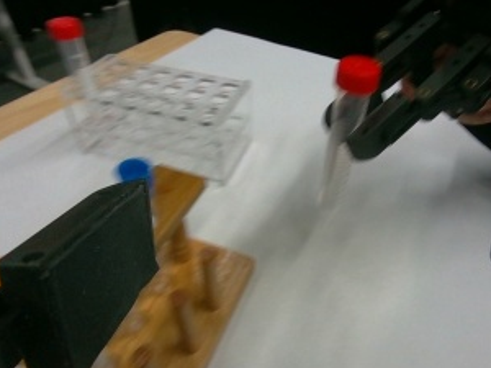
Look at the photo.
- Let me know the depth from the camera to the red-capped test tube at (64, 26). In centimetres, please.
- 28.0 cm
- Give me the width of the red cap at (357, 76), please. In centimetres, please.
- 2.1 cm
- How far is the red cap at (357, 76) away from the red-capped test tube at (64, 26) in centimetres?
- 25.1 cm
